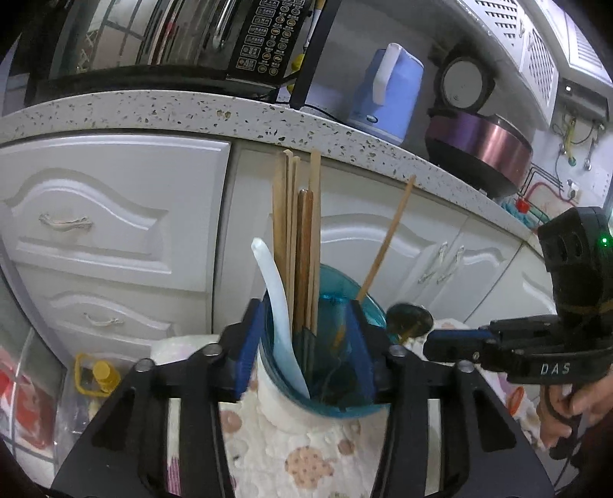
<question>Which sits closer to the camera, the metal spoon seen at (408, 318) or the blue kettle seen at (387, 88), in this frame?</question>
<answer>the metal spoon</answer>
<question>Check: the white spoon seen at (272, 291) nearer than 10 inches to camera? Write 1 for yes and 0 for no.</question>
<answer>1</answer>
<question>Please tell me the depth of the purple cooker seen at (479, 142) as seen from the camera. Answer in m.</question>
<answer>0.422 metres</answer>
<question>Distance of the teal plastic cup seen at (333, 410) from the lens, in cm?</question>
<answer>12.0 centimetres</answer>
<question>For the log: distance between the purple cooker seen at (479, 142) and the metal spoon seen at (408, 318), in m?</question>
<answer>0.547 metres</answer>
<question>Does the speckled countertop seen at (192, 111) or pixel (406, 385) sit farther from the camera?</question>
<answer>the speckled countertop seen at (192, 111)</answer>
